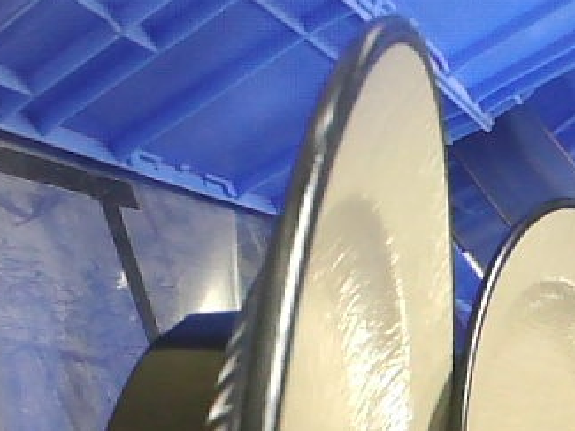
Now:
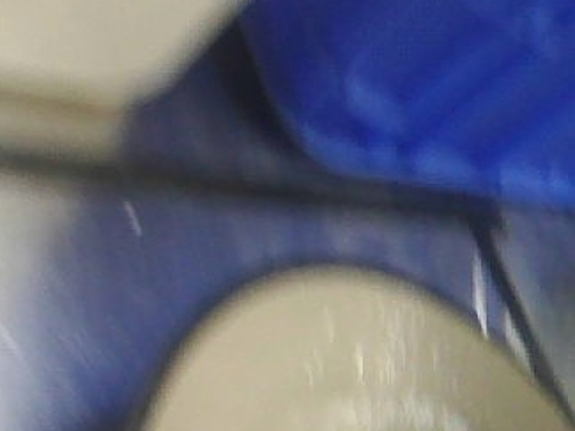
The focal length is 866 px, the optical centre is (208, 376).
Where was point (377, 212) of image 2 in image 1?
[7, 169]
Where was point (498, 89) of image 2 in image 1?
[105, 77]
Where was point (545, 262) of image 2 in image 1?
[168, 233]
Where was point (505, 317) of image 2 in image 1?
[120, 272]
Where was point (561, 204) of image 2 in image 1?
[189, 187]
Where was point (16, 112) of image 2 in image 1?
out of view
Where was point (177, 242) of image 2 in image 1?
out of view
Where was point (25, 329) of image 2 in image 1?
out of view
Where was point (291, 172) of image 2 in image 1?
out of view
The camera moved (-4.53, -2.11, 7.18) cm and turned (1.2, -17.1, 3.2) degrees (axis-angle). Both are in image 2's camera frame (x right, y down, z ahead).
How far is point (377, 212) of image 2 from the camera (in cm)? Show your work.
Same point in image 1: (7, 169)
Lens distortion: small
Corrected for the turn = (7, 169) rotated by (-1.2, 17.1, -3.2) degrees = (259, 197)
Disparity in x = 259 - 377 = -118 px
Pixels from centre = 259 - 208 = 51 px
Depth = (focal length · move right - pixels from centre · move ahead) / disparity = (866 · (-4.53) - 51 · 7.18) / (-118) = (-3922.98 - 366.18) / (-118) = -4289.16 / (-118) = 36.3 cm
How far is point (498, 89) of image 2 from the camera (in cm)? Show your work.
Same point in image 1: (105, 77)
Lens distortion: small
Corrected for the turn = (105, 77) rotated by (-1.2, 17.1, -3.2) degrees = (349, 94)
Disparity in x = 349 - 498 = -149 px
Pixels from centre = 349 - 208 = 141 px
Depth = (focal length · move right - pixels from centre · move ahead) / disparity = (866 · (-4.53) - 141 · 7.18) / (-149) = (-3922.98 - 1012.38) / (-149) = -4935.36 / (-149) = 33.1 cm
